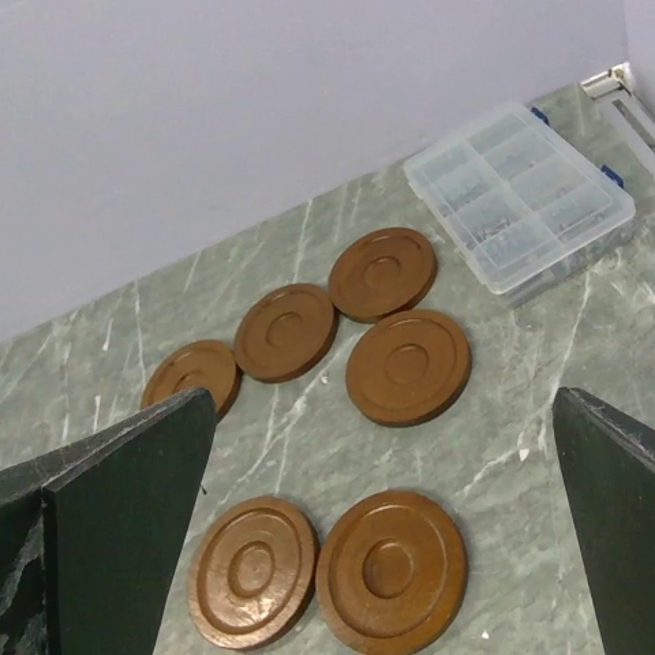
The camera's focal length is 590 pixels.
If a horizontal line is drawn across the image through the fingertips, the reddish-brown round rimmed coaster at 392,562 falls below it.
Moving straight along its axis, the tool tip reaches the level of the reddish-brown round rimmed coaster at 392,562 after 2.3 inches.
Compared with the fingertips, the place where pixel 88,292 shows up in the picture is higher.
